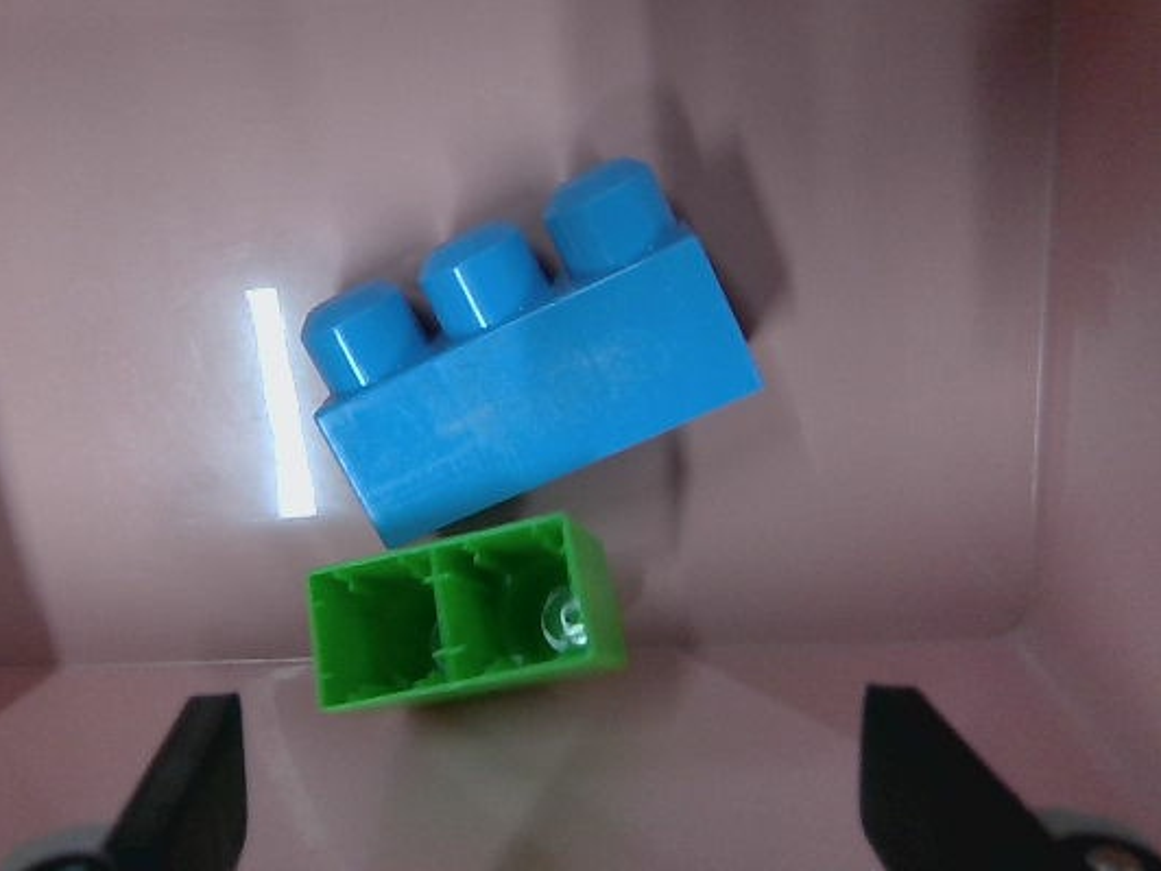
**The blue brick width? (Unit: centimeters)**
Around 5.9 centimetres across.

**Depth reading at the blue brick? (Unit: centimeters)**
22.9 centimetres.

